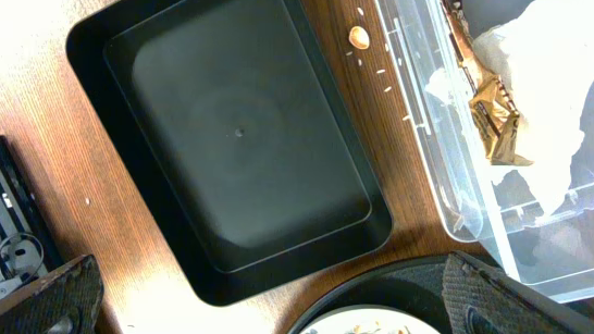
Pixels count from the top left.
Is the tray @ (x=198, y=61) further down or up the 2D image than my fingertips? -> The tray @ (x=198, y=61) is further up in the 2D image.
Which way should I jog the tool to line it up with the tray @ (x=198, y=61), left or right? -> Looks like left.
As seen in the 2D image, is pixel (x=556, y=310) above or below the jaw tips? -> In the 2D image, pixel (x=556, y=310) is below the jaw tips.
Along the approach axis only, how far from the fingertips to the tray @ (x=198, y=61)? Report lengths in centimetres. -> Roughly 24.5 centimetres ahead of the tips.
